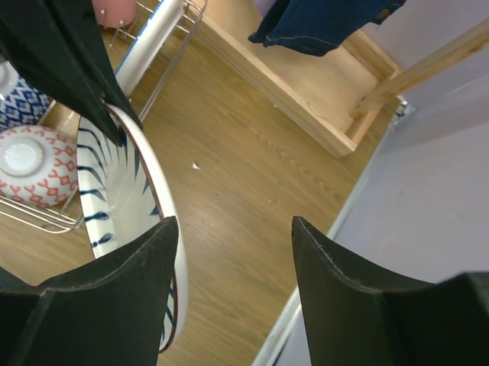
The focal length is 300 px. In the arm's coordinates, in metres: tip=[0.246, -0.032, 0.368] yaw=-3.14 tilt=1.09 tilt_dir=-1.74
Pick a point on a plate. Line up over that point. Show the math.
Plate: at (124, 190)
Spot straight below the gripper: (174, 237)
Error right in the picture ~ -0.061 m
Error up in the picture ~ 0.034 m
Picture right, in the arm's axes = (cos(yaw), sin(yaw)) = (cos(-3.14), sin(-3.14)) = (-1.000, -0.002)
Picture up, in the arm's axes = (-sin(yaw), cos(yaw)) = (0.002, -1.000)
Move = error right * picture right + error up * picture up = -0.061 * (-1.000, -0.002) + 0.034 * (0.002, -1.000) = (0.061, -0.034) m
Goal = tip + move = (0.246, -0.032) + (0.061, -0.034) = (0.307, -0.066) m
Length of the move = sqrt(0.061**2 + (-0.034)**2) = 0.070 m
Already lined up (within 0.02 m)? 0.070 >= 0.02, so no
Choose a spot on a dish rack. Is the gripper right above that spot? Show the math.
Dish rack: at (63, 217)
Spot straight below the gripper: (174, 237)
Error right in the picture ~ -0.162 m
Error up in the picture ~ 0.029 m
Picture right, in the arm's axes = (cos(yaw), sin(yaw)) = (cos(-3.14), sin(-3.14)) = (-1.000, -0.002)
Picture up, in the arm's axes = (-sin(yaw), cos(yaw)) = (0.002, -1.000)
Move = error right * picture right + error up * picture up = -0.162 * (-1.000, -0.002) + 0.029 * (0.002, -1.000) = (0.162, -0.029) m
Goal = tip + move = (0.246, -0.032) + (0.162, -0.029) = (0.408, -0.061) m
Length of the move = sqrt(0.162**2 + (-0.029)**2) = 0.165 m
Lined up (within 0.02 m)? 0.165 >= 0.02, so no
